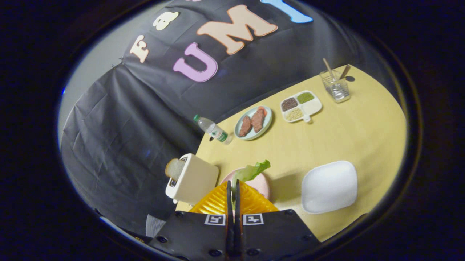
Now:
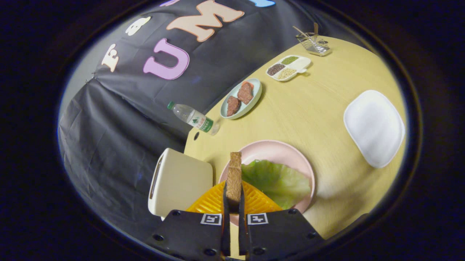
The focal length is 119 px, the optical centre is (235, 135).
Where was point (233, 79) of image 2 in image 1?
[256, 93]
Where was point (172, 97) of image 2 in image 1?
[198, 98]
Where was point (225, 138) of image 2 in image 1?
[233, 152]
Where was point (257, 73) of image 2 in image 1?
[275, 98]
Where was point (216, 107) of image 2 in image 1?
[233, 119]
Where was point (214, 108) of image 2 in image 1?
[231, 117]
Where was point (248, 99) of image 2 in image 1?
[257, 128]
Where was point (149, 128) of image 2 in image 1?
[172, 121]
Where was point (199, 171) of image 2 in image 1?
[208, 173]
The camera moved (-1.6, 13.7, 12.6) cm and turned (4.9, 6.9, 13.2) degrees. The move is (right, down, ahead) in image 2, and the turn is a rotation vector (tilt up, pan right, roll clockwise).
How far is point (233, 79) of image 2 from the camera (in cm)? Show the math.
Same point in image 1: (256, 93)
Lens distortion: too large to triangulate
Estimated depth ≈ 68.5 cm
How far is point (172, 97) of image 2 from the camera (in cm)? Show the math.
Same point in image 1: (198, 98)
Lens distortion: too large to triangulate
Estimated depth ≈ 73.4 cm
